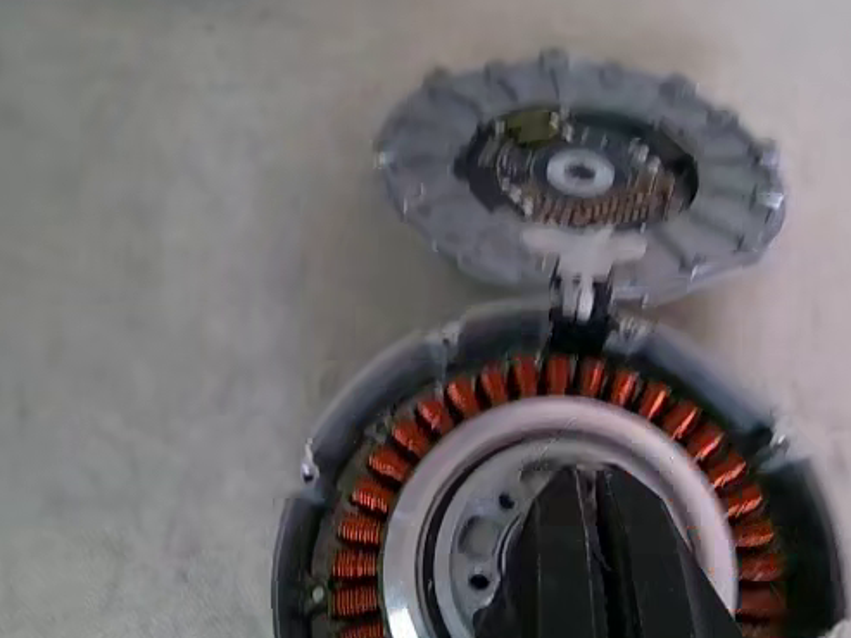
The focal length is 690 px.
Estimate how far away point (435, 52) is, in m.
0.184
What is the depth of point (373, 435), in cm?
12.2
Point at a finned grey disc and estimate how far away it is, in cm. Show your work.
Pixel: (565, 142)
Edges: (377, 150), (784, 198)
Span in the image = √((784 - 377)² + (198 - 150)²) = 410 px
Physical span ≈ 8.8 cm
Depth = focal length × physical span / span in the image = 690 × 8.8 / 410 = 14.8 cm
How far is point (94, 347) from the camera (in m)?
0.142
